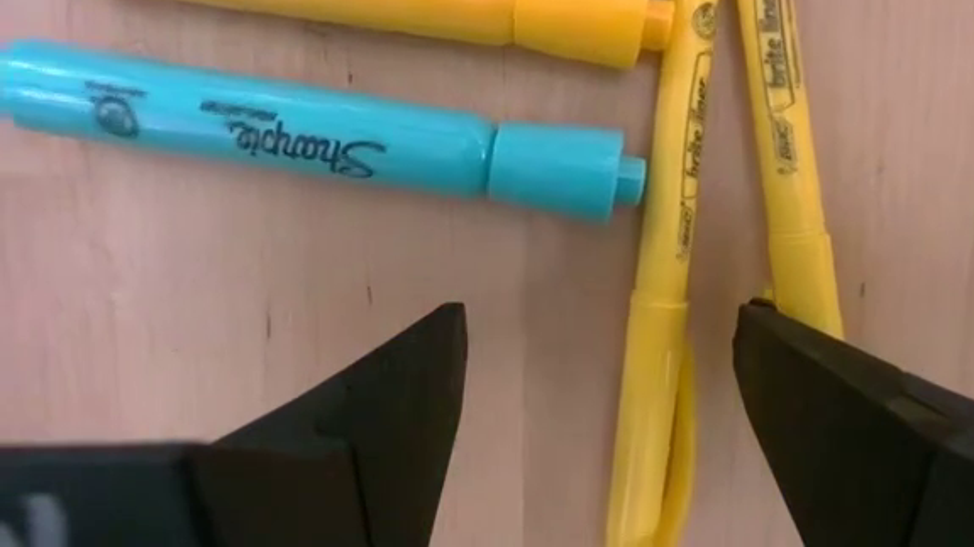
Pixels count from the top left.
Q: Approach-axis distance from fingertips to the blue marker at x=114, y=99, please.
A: 6 mm
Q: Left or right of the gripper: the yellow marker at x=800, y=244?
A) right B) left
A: A
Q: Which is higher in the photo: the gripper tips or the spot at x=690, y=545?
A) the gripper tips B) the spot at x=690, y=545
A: A
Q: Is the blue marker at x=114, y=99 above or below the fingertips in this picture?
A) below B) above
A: B
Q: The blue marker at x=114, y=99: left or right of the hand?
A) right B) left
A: B
